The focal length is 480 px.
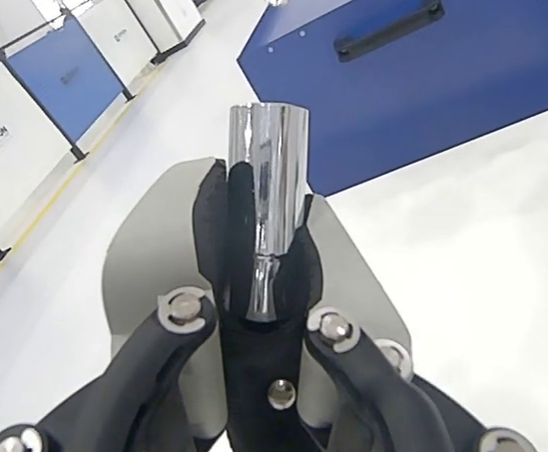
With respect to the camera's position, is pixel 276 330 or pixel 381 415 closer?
pixel 381 415

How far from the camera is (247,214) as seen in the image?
106mm

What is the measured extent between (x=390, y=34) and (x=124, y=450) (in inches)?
24.39

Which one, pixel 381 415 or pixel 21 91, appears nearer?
pixel 381 415

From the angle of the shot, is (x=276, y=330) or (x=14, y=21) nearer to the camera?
(x=276, y=330)

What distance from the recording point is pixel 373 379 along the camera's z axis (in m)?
0.079

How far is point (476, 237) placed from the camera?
48.7 cm

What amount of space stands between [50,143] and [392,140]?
4.220 metres

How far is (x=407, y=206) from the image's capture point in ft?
1.912

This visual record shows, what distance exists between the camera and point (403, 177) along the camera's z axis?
633 mm

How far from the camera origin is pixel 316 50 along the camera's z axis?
64.0 cm

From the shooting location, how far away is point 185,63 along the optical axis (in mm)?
5632

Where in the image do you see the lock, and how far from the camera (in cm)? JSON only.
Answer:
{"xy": [264, 193], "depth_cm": 10.6}

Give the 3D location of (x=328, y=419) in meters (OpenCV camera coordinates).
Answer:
(0.010, 0.035, 0.086)

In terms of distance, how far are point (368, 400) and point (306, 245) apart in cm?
4.0

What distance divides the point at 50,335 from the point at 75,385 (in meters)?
0.489

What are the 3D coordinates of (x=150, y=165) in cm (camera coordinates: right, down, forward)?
(-86.2, -42.4, 330.8)

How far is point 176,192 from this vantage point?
0.343 feet
